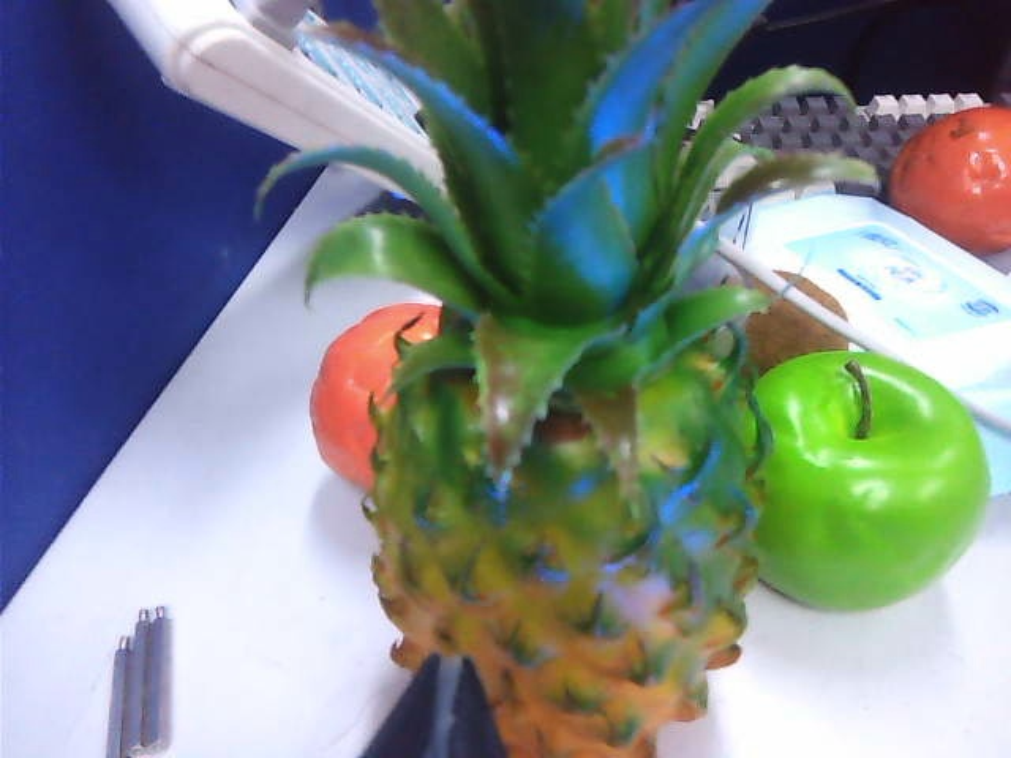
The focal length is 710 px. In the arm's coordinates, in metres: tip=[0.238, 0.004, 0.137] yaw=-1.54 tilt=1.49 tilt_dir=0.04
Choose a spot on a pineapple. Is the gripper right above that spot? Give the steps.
Pineapple: pixel (553, 474)
Where the gripper would land: below the picture
Error right in the picture ≈ 0.015 m
Error up in the picture ≈ 0.042 m
Picture right, in the arm's axes = (cos(yaw), sin(yaw)) = (cos(-1.54), sin(-1.54)) = (0.031, -1.000)
Picture up, in the arm's axes = (-sin(yaw), cos(yaw)) = (1.000, 0.031)
Move = error right * picture right + error up * picture up = 0.015 * (0.031, -1.000) + 0.042 * (1.000, 0.031) = (0.042, -0.014) m
Goal = tip + move = (0.238, 0.004) + (0.042, -0.014) = (0.280, -0.010) m
Distance to move = sqrt(0.042^2 + (-0.014)^2) = 0.044 m
Lined up (within 0.02 m)? 0.044 >= 0.02, so no
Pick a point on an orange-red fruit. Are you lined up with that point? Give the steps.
Orange-red fruit: pixel (351, 395)
Where the gripper would land: below the picture
Error right in the picture ≈ -0.054 m
Error up in the picture ≈ 0.145 m
Picture right, in the arm's axes = (cos(yaw), sin(yaw)) = (cos(-1.54), sin(-1.54)) = (0.031, -1.000)
Picture up, in the arm's axes = (-sin(yaw), cos(yaw)) = (1.000, 0.031)
Move = error right * picture right + error up * picture up = -0.054 * (0.031, -1.000) + 0.145 * (1.000, 0.031) = (0.143, 0.058) m
Goal = tip + move = (0.238, 0.004) + (0.143, 0.058) = (0.381, 0.062) m
Distance to move = sqrt(0.143^2 + 0.058^2) = 0.154 m
Lined up (within 0.02 m)? 0.154 >= 0.02, so no
